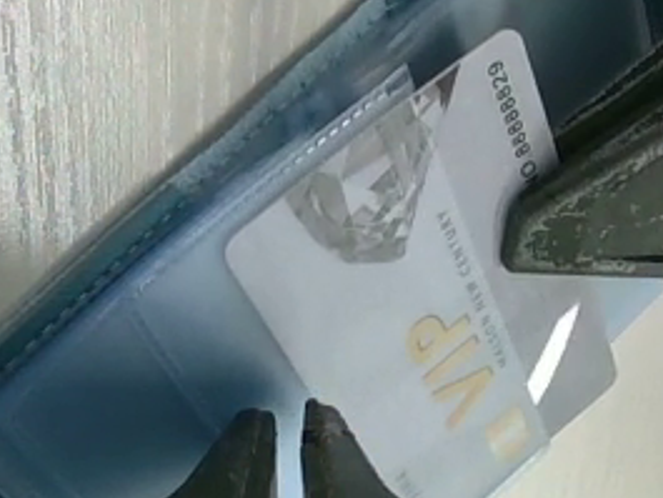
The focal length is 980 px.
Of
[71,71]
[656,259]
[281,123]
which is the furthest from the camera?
[656,259]

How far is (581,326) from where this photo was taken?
0.630ft

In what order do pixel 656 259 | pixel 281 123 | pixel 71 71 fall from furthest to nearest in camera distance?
pixel 656 259, pixel 281 123, pixel 71 71

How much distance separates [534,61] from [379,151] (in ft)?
0.13

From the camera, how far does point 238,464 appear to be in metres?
0.11

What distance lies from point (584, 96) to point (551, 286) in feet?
0.11

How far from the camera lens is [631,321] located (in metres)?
0.22

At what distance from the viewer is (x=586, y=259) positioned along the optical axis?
0.16 m

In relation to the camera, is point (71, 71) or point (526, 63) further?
point (526, 63)

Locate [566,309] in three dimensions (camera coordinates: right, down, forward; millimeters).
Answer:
(44, 11, 186)

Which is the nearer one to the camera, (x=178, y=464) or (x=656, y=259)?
(x=178, y=464)

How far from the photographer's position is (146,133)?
12.6cm

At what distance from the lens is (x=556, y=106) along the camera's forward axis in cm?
17.5

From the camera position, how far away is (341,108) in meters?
0.14

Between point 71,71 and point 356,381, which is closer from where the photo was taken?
point 71,71

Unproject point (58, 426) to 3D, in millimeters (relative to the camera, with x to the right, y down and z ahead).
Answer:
(-37, 24, 128)

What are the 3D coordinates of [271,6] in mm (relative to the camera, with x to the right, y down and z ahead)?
(-8, -33, 133)

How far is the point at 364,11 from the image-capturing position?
5.63 inches

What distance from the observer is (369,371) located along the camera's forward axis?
156 millimetres

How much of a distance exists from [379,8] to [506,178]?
3.6cm

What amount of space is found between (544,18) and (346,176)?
4.9 centimetres

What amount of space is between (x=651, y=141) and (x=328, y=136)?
0.05m
